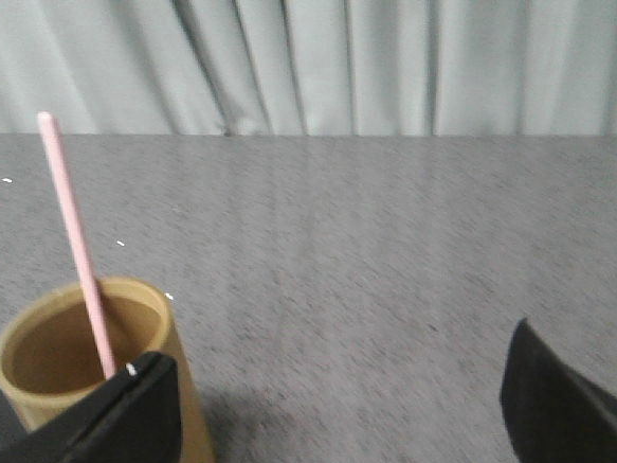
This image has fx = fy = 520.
**Question:** How far forward is the pale pink chopstick, measured from the fingertips along where the gripper points?
A) 17.1 cm
B) 31.3 cm
**Answer:** A)

**Question:** Say the move that gets the fingers lined up with the pale pink chopstick.
A) left 14.5 cm and down 3.2 cm
B) right 14.5 cm and down 3.2 cm
C) right 14.5 cm and up 3.2 cm
D) left 14.5 cm and up 3.2 cm
**Answer:** D)

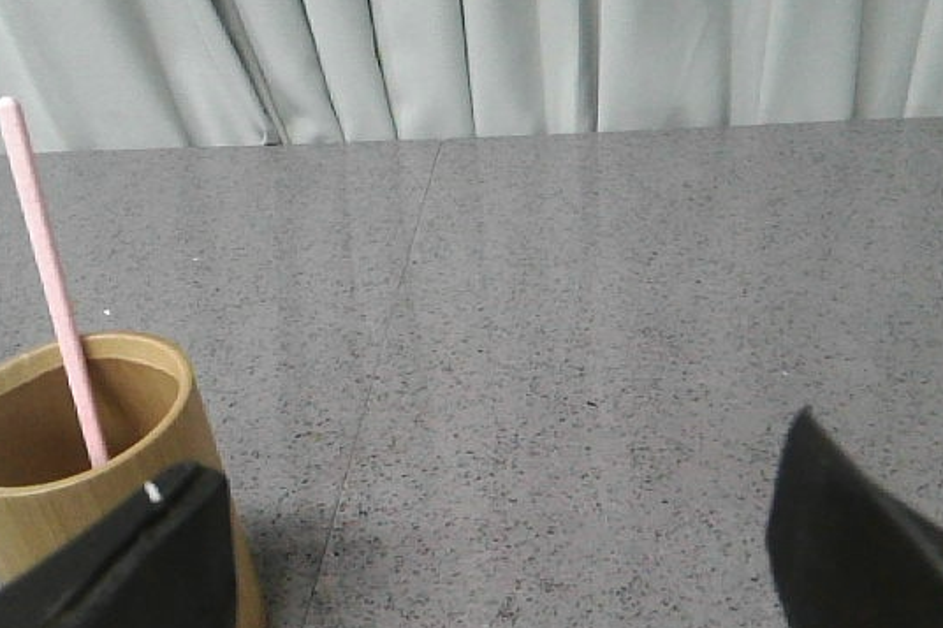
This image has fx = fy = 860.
**Question:** How far forward is the cup, measured from the fingertips along where the gripper points?
A) 16.9 cm
B) 10.5 cm
C) 4.0 cm
D) 6.5 cm
**Answer:** A)

**Question:** Say the move that gets the fingers lined up with the pale pink chopstick.
A) left 16.6 cm and up 1.5 cm
B) right 16.6 cm and up 1.5 cm
**Answer:** A)

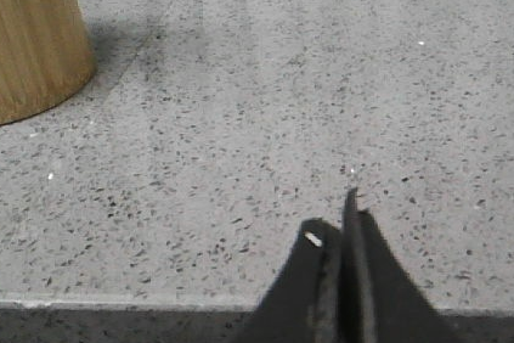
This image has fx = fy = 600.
**Question:** How far forward is the bamboo holder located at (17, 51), measured from the fingertips along where the gripper points?
A) 20.4 cm
B) 14.1 cm
**Answer:** B)

**Question:** Say the move that gets the fingers lined up with the bamboo holder.
A) left 13.2 cm and up 0.2 cm
B) right 13.2 cm and up 0.2 cm
**Answer:** A)

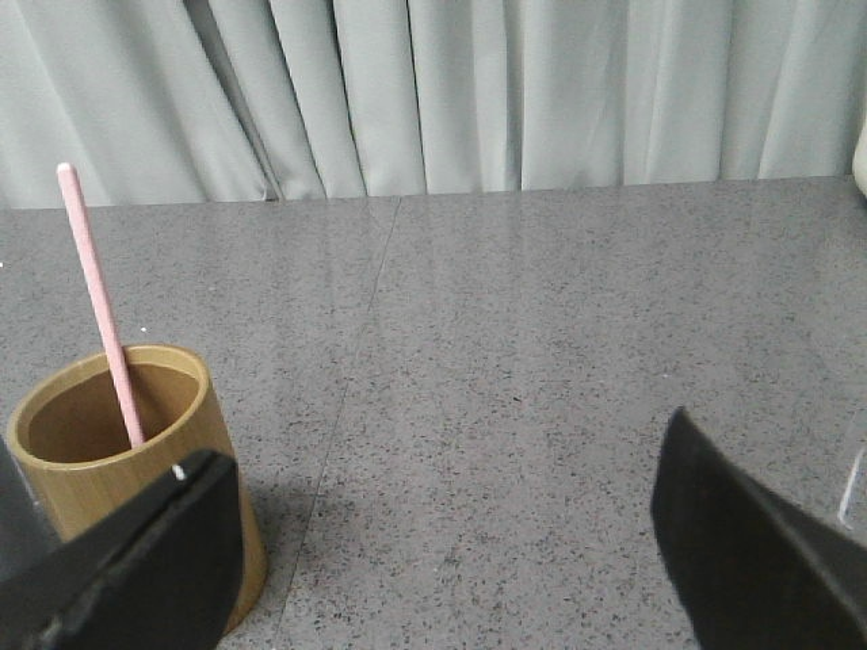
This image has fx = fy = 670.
**Question:** How far forward is the pale pink chopstick, measured from the fingertips along where the gripper points?
A) 20.4 cm
B) 91.9 cm
C) 43.3 cm
**Answer:** A)

**Question:** Say the move that gets the fingers lined up with the pale pink chopstick.
A) left 16.6 cm and up 2.1 cm
B) right 16.6 cm and up 2.1 cm
C) left 16.6 cm and down 2.1 cm
D) right 16.6 cm and down 2.1 cm
**Answer:** A)

